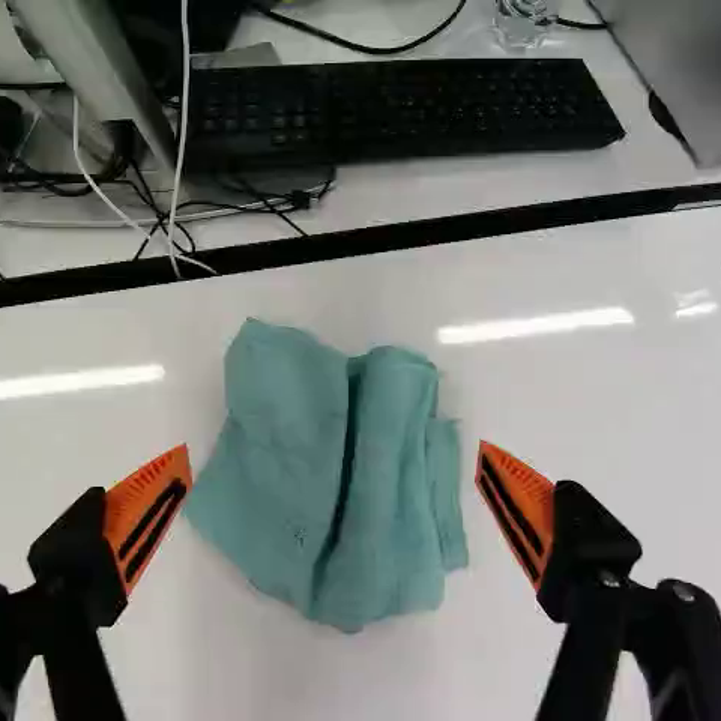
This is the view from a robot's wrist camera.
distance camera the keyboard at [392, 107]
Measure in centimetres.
35.2 centimetres
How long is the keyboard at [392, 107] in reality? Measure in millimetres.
424 millimetres
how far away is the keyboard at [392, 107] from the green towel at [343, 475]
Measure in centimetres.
35.5 centimetres
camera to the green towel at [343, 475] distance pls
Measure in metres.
0.272 metres
